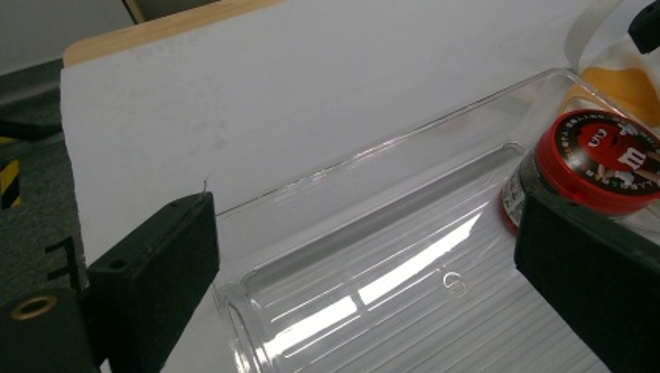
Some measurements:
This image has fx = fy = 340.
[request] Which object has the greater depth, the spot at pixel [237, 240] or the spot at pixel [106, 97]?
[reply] The spot at pixel [106, 97], it's more distant.
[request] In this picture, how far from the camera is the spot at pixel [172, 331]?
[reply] 2.9 inches from the camera.
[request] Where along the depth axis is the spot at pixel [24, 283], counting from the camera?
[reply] The spot at pixel [24, 283] sits about 33.7 inches away.
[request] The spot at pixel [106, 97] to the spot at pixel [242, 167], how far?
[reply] My estimate is 6.7 inches.
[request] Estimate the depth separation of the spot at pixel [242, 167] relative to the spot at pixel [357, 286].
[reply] Depth difference is 2.2 inches.
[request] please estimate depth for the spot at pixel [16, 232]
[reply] 36.8 inches from the camera.
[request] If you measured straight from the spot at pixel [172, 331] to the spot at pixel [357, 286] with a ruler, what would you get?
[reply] Just about 6.4 inches.
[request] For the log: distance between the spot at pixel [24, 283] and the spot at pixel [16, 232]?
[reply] Around 6.7 inches.
